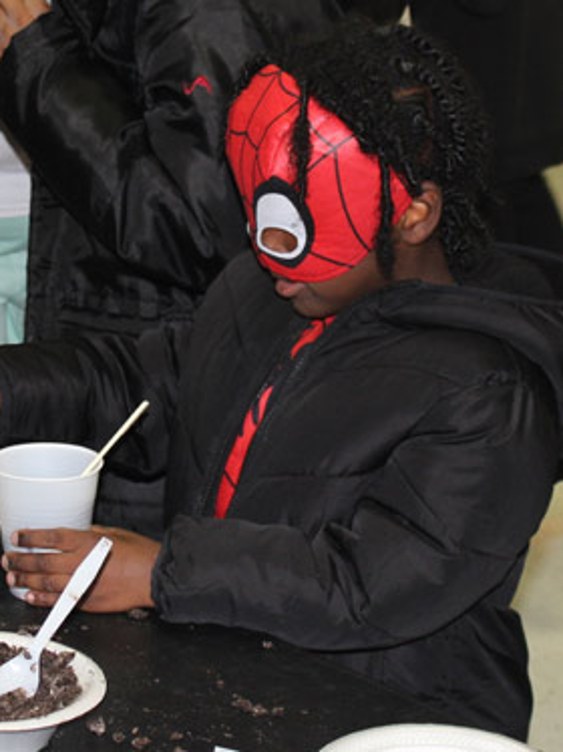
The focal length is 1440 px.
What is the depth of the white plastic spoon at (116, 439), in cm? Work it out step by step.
Edge pixels: (147, 400), (86, 475)
Actual span parallel to the image plane ≈ 9.2 cm
Apparent span = √((147 − 86)² + (475 − 400)²) = 97 px
Depth = focal length × actual span ÷ apparent span = 1440 × 9.2 ÷ 97 = 136.6 cm
